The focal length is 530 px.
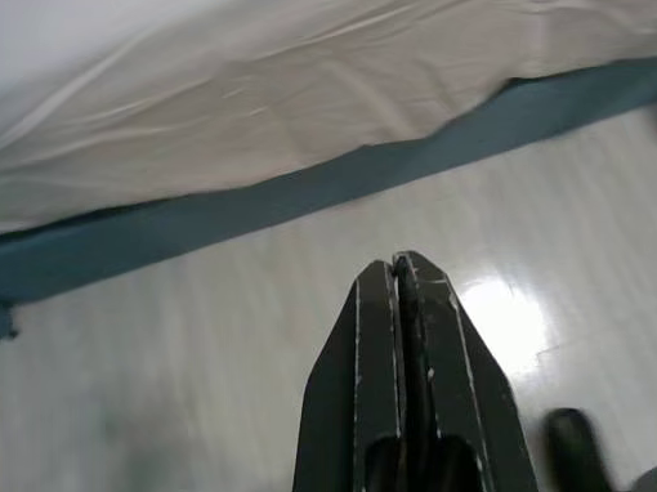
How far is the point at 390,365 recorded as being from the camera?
7.4 centimetres

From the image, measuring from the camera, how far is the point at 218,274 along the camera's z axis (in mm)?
740

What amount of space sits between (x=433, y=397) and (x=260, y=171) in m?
0.48

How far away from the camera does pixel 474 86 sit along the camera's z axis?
496 millimetres

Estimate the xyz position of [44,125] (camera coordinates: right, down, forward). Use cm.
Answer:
(-21.6, -9.2, 40.6)

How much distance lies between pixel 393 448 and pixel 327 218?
2.215 feet

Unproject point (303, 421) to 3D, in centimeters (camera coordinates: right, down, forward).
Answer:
(-0.3, 2.3, 7.1)

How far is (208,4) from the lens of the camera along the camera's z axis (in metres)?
0.37

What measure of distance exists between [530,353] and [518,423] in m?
0.67

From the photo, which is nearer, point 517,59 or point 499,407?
point 499,407

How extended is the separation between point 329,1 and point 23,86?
0.23 meters

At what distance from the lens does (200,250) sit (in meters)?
0.75

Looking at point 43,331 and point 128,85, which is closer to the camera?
point 128,85

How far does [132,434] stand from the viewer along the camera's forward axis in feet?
2.39

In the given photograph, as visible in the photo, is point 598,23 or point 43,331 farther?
point 43,331

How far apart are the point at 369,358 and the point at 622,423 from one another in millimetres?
726

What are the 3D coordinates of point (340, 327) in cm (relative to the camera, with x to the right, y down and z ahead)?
(0.2, 1.3, 8.5)

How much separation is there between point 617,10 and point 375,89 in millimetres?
234

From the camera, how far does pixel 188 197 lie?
0.56 meters

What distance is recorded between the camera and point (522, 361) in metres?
0.69

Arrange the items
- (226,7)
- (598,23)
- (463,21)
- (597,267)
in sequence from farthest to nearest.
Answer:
(597,267) > (598,23) > (463,21) > (226,7)

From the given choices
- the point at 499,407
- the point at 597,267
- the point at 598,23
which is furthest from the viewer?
the point at 597,267

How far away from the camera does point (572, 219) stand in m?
0.71
